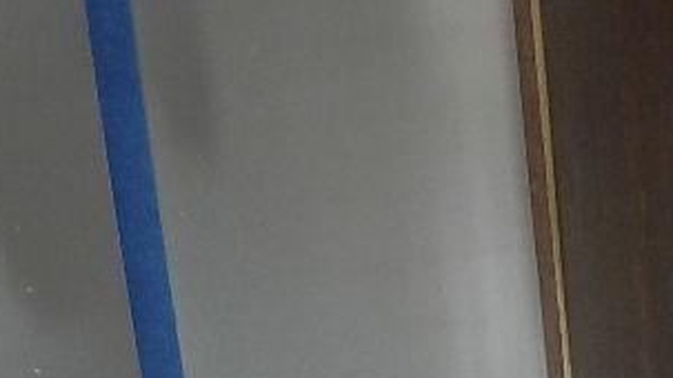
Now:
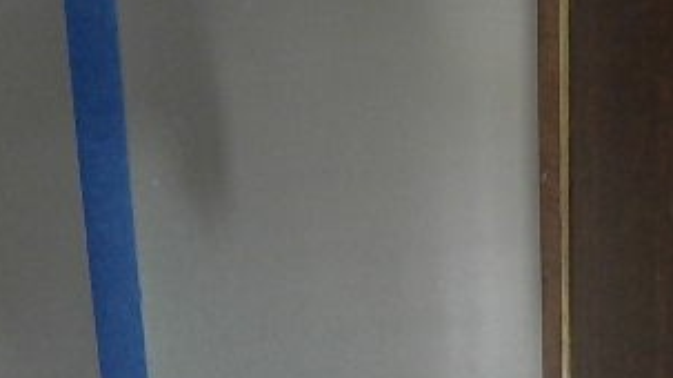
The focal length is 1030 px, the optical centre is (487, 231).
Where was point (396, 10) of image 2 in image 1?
[387, 46]
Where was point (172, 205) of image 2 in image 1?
[198, 234]
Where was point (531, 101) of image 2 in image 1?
[516, 119]
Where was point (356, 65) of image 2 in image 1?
[354, 98]
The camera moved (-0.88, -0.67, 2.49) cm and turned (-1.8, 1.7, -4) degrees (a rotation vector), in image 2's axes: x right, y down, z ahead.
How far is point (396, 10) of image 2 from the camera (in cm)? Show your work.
In image 1: (387, 46)
Lens distortion: small
Without the rotation = (387, 46) rotated by (1.8, -1.7, 4) degrees = (370, 4)
Shift in x = 370 - 396 = -26 px
Pixels from centre = 370 - 487 = -117 px
Depth = (focal length * move right - pixels from centre * move ahead) / shift = (1030 * (-0.88) - (-117) * 2.49) / (-26) = (-906.4 - (-291.33)) / (-26) = -615.07 / (-26) = 23.7 cm
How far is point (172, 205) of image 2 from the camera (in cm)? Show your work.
In image 1: (198, 234)
Lens distortion: small
Without the rotation = (198, 234) rotated by (1.8, -1.7, 4) degrees = (166, 180)
Shift in y = 180 - 205 = -25 px
Pixels from centre = 180 - 231 = -51 px
Depth = (focal length * move down - pixels from centre * move ahead) / shift = (1030 * (-0.67) - (-51) * 2.49) / (-25) = (-690.1 - (-126.99)) / (-25) = -563.11 / (-25) = 22.5 cm
